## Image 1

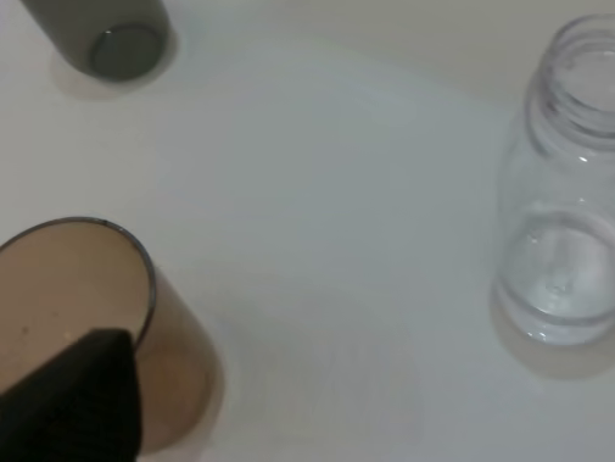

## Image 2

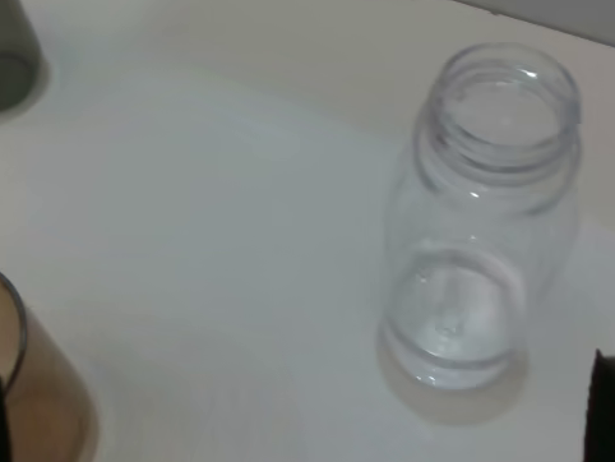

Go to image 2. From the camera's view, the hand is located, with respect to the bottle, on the left.
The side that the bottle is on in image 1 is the right.
